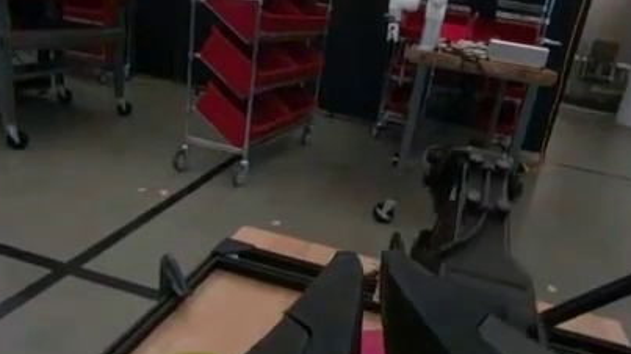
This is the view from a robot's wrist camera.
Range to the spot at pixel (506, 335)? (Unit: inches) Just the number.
2.7
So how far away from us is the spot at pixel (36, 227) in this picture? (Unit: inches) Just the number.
92.3
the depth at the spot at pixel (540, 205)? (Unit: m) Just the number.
3.363
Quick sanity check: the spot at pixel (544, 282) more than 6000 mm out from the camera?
No
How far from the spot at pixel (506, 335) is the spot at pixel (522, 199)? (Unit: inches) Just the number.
142.7
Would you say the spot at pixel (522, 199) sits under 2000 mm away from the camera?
No
